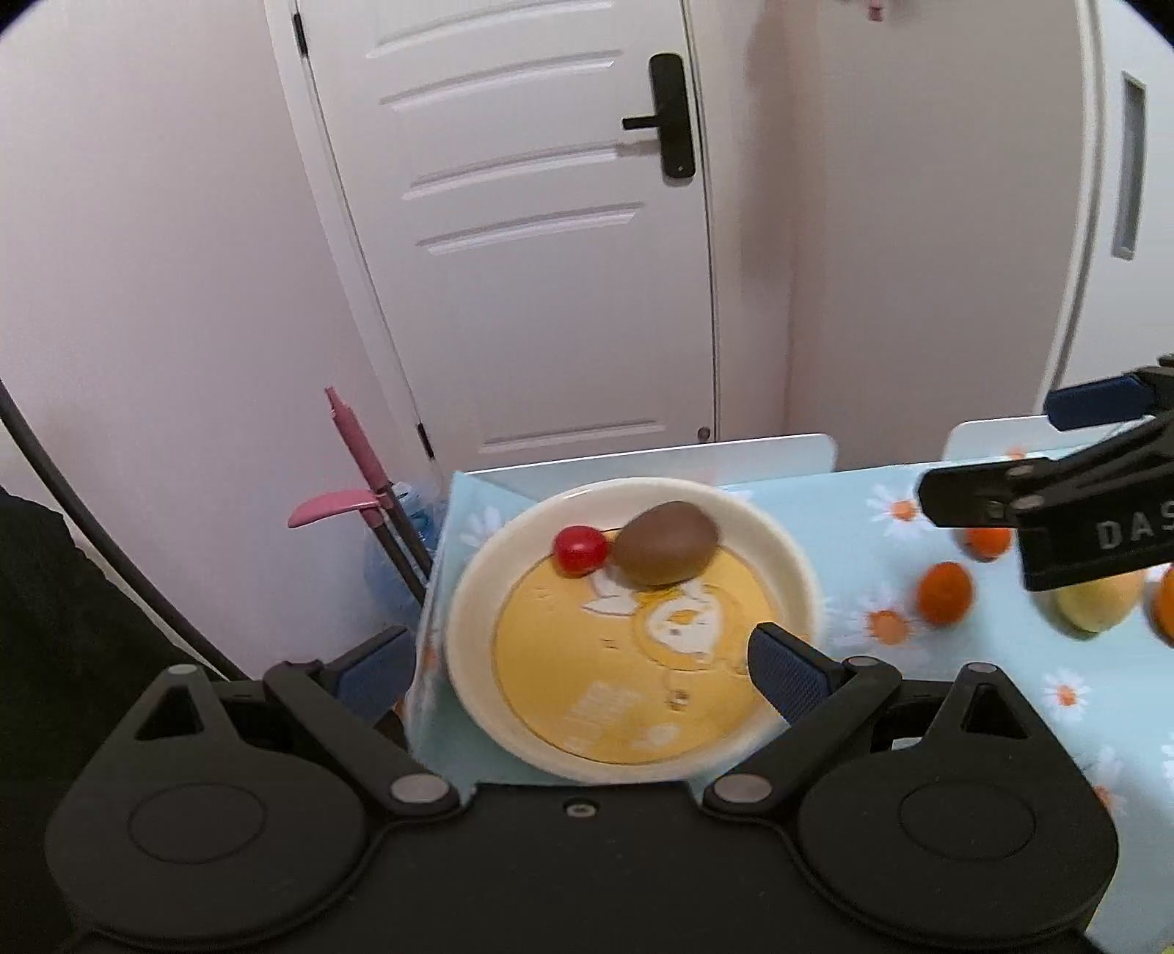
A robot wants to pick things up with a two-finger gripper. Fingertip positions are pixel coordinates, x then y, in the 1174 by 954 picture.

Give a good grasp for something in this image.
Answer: [[916, 571], [974, 631]]

